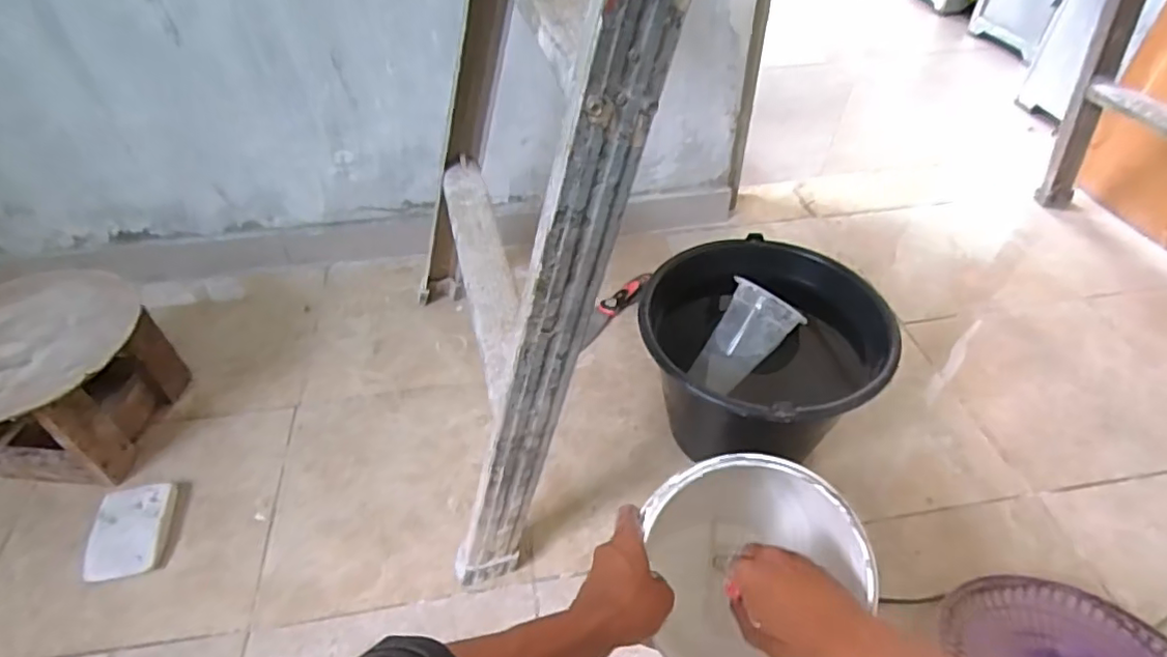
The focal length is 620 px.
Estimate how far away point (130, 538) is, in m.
0.700
